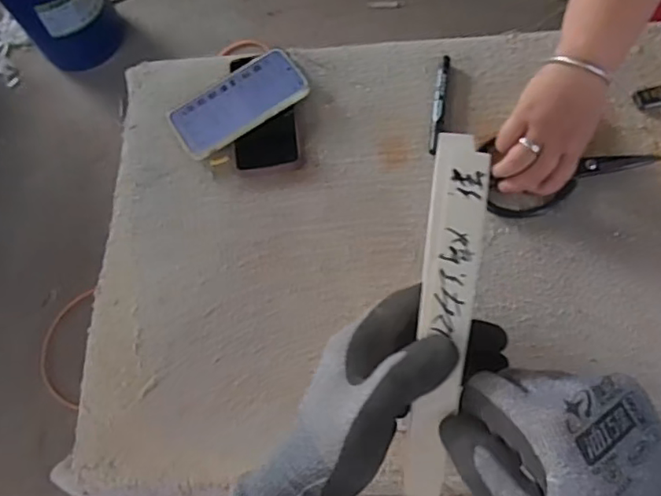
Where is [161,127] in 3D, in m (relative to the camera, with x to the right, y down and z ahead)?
(-0.198, -0.141, 0.694)

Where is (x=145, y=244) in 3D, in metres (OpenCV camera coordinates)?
(-0.206, -0.003, 0.651)

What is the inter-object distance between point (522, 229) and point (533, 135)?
98 mm

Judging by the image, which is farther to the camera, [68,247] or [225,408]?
[68,247]

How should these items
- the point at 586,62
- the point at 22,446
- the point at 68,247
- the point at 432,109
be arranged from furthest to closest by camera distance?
1. the point at 68,247
2. the point at 22,446
3. the point at 432,109
4. the point at 586,62

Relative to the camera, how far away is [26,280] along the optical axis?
1.600 meters

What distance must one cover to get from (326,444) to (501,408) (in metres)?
0.094

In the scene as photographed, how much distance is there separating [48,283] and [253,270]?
4.006 feet

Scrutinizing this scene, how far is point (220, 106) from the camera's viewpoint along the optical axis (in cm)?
68.1

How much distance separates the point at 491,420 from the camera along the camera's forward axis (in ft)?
0.936

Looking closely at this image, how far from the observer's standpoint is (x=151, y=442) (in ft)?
1.826

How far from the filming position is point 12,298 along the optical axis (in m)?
1.585

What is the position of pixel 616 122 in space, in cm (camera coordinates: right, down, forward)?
(31.5, -13.8, 63.9)

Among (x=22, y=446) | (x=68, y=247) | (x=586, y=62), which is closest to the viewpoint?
(x=586, y=62)

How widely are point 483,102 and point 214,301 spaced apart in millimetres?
380

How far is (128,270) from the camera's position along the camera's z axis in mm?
639

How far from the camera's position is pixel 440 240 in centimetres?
31.2

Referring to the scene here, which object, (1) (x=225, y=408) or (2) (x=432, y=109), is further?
(2) (x=432, y=109)

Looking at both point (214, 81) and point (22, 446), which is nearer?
point (214, 81)

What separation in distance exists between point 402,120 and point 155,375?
38.8cm

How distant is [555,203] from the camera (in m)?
0.605

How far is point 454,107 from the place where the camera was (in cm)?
66.4

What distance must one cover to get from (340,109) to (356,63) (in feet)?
0.227
